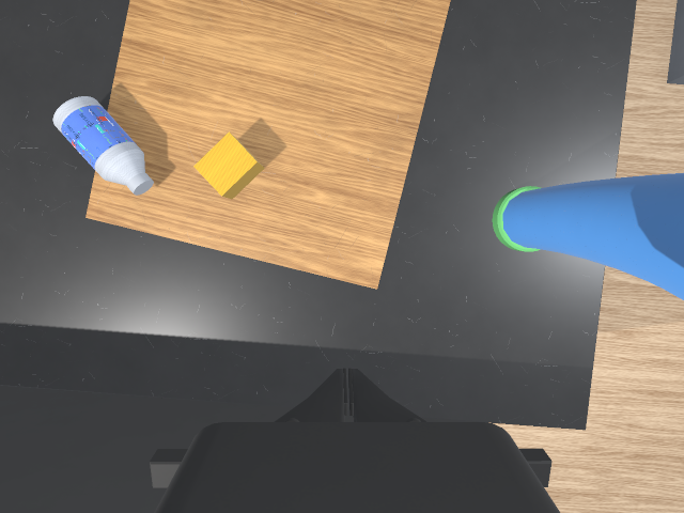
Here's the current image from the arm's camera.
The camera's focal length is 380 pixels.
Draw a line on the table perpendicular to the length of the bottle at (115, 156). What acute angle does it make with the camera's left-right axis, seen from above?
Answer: 45°.
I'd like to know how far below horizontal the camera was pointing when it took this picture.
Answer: 87°.
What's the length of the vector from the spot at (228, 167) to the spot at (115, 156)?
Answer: 0.138 meters.
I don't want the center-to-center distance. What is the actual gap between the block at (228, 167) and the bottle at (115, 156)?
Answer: 0.064 meters.
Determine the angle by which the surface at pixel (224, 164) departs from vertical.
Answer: 90°.
